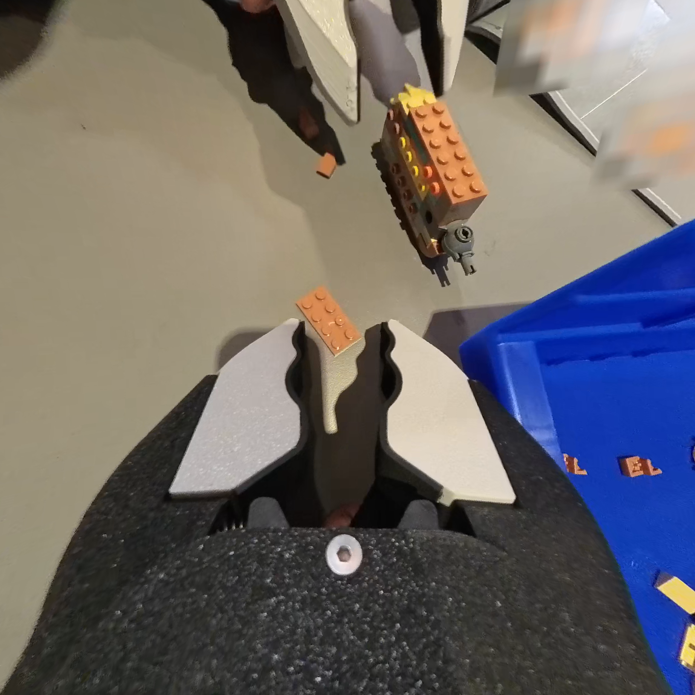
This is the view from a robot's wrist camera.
which of the point at (518, 364) and the point at (371, 519) does the camera see from farther away
Answer:
The point at (371, 519).
What depth would a depth sensor at the camera report for the point at (643, 371)? Write numbers in words.
Answer:
Six inches.
the camera and the point at (229, 344) less than 3 inches apart?
Answer:
No.
Find the depth of the point at (182, 201). Write numbers in words.
Answer:
Six inches.
How far off is the point at (234, 195) from whoever took this picture? Write numbers in words.
Answer:
Six inches.
What's the distance to the point at (668, 476) from the camera position? Write numbers in words.
Answer:
Six inches.
